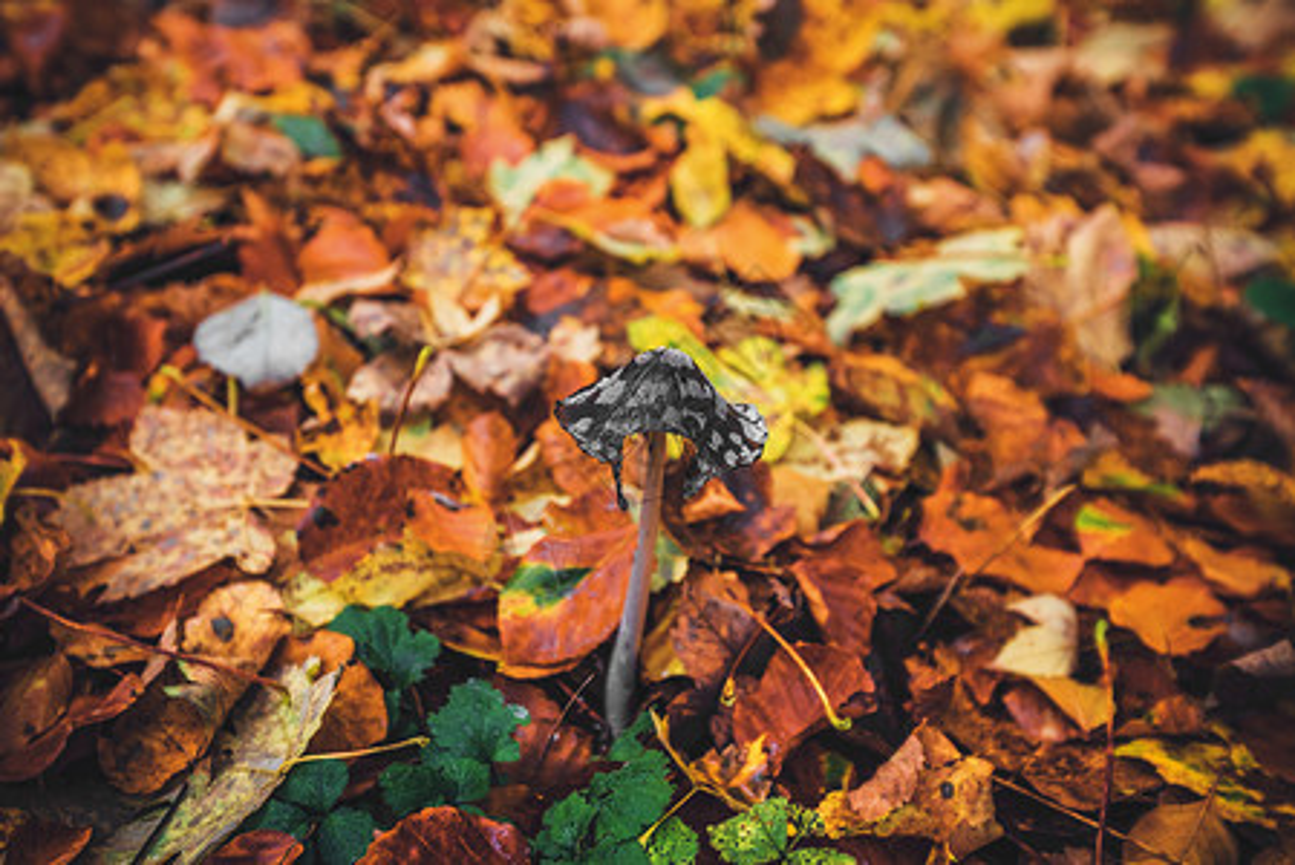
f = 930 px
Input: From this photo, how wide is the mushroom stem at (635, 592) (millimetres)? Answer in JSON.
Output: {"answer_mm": 7}
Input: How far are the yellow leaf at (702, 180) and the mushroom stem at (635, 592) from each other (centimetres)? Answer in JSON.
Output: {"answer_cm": 23.4}
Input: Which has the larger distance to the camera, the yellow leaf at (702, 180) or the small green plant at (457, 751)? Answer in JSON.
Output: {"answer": "yellow leaf"}
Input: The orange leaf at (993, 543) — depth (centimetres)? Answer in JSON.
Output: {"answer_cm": 33.4}
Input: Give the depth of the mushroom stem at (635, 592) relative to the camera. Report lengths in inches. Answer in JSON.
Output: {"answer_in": 10.5}
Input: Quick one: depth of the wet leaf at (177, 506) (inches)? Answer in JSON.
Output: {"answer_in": 12.4}
